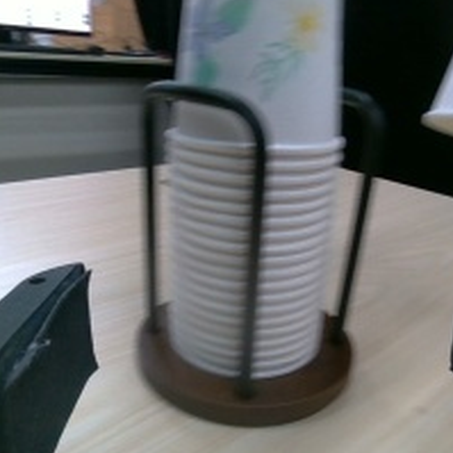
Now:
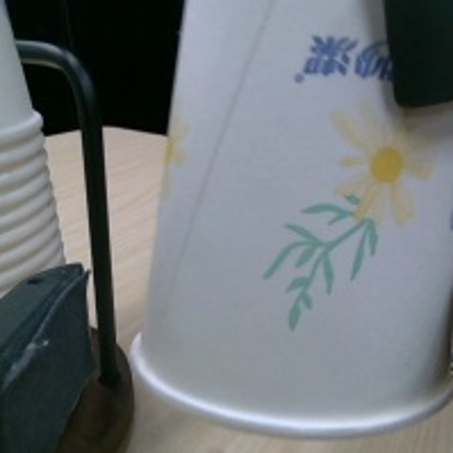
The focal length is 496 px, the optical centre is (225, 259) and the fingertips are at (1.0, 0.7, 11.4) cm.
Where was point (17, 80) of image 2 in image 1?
[337, 114]
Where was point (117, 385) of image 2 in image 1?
[343, 345]
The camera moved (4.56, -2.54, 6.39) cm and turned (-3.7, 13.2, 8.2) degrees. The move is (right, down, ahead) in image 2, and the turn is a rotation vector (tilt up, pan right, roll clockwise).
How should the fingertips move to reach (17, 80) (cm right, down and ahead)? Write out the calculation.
In image 1: (337, 114)
Lens distortion: small
Without the rotation = (337, 114) rotated by (3.7, -13.2, -8.2) degrees = (198, 75)
Shift in x = 198 - 17 = 181 px
Pixels from centre = 198 - 225 = -27 px
Depth = (focal length * move right - pixels from centre * move ahead) / shift = (496 * 4.56 - (-27) * 6.39) / 181 = (2261.76 - (-172.53)) / 181 = 2434.29 / 181 = 13.4 cm
Right of the camera = (x - centre x) * depth / focal length = (17 - 225) * 13.4 / 496 = -5.6 cm
Down from the camera = (y - centre y) * depth / focal length = (80 - 259) * 13.4 / 496 = -4.8 cm
Offset = (right, down, depth) - fingertips = (-5.6, -4.8, 13.4) - (1.0, 0.7, 11.4) = (-6.6, -5.5, 2.0) cm
Between the fingers? no
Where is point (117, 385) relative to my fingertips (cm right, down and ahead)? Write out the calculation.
In image 1: (343, 345)
Lens distortion: small
Without the rotation = (343, 345) rotated by (3.7, -13.2, -8.2) degrees = (235, 301)
Shift in x = 235 - 117 = 118 px
Pixels from centre = 235 - 225 = 10 px
Depth = (focal length * move right - pixels from centre * move ahead) / shift = (496 * 4.56 - 10 * 6.39) / 118 = (2261.76 - 63.9) / 118 = 2197.86 / 118 = 18.6 cm
Right of the camera = (x - centre x) * depth / focal length = (117 - 225) * 18.6 / 496 = -4.1 cm
Down from the camera = (y - centre y) * depth / focal length = (385 - 259) * 18.6 / 496 = 4.7 cm
Offset = (right, down, depth) - fingertips = (-4.1, 4.7, 18.6) - (1.0, 0.7, 11.4) = (-5.1, 4.0, 7.2) cm
Between the fingers? no
